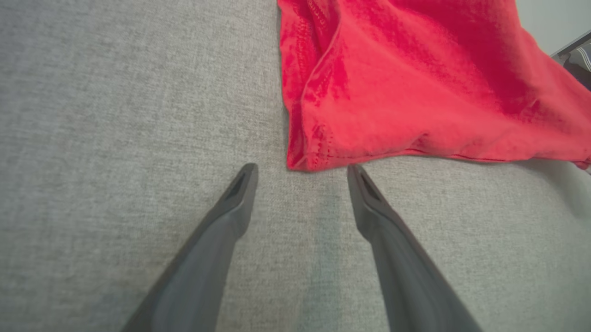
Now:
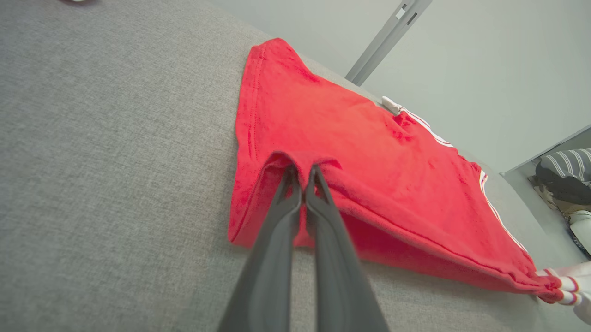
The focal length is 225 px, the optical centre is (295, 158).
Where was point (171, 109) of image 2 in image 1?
out of view
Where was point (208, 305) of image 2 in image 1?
[69, 240]
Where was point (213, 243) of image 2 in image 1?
[71, 151]
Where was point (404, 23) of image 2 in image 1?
out of view
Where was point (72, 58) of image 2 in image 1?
out of view
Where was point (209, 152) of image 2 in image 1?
[67, 19]
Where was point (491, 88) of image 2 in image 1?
out of view
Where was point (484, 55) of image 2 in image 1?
out of view
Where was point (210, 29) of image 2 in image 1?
out of view
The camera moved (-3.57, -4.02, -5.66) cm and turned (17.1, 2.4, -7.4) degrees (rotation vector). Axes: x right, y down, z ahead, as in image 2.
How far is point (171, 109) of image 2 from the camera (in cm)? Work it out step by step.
Same point in image 1: out of view, so can't triangulate
Depth: about 16.4 cm
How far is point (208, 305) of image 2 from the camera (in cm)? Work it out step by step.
Same point in image 1: (69, 240)
Lens distortion: too large to triangulate
Depth: about 11.3 cm
